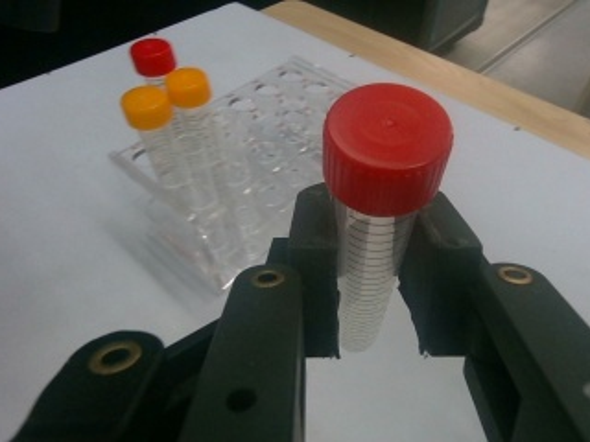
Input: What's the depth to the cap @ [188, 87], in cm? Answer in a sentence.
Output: The depth at the cap @ [188, 87] is 19.0 cm.
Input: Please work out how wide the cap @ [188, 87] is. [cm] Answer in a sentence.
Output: Width-wise, the cap @ [188, 87] comes in at 2.0 cm.
